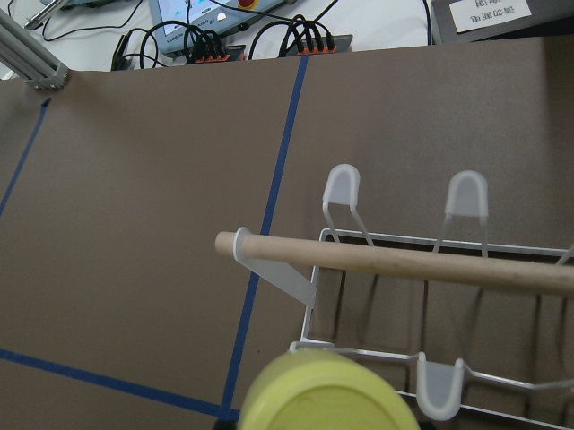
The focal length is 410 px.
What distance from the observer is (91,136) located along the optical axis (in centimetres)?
56.6

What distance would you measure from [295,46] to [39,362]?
0.516 m

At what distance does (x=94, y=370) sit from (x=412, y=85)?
0.445 meters

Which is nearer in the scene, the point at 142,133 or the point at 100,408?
the point at 100,408

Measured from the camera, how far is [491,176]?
37.6cm

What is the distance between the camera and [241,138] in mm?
483

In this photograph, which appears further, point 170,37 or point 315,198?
point 170,37

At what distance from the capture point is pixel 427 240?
36.2cm

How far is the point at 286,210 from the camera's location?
0.428m

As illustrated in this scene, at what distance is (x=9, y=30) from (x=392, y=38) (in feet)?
1.684

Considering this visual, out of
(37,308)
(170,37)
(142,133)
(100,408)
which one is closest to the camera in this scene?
(100,408)

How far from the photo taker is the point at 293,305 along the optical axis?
0.386 metres

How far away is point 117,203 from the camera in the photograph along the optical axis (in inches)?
19.87

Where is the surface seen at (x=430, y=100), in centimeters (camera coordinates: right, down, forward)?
(14.5, -11.6, 42.4)

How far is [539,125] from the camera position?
379 mm

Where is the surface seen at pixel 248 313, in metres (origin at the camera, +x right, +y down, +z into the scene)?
(-0.038, 0.096, 0.398)

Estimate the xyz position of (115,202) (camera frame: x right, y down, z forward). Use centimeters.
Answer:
(-21.1, -1.3, 50.6)

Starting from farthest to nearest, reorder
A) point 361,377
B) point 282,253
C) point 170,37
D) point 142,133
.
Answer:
1. point 170,37
2. point 142,133
3. point 282,253
4. point 361,377

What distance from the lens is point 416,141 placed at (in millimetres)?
412

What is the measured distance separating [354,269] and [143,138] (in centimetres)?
41.2

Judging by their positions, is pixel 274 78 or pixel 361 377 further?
pixel 274 78

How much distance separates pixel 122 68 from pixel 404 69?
52.1cm

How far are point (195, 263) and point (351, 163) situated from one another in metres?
0.194
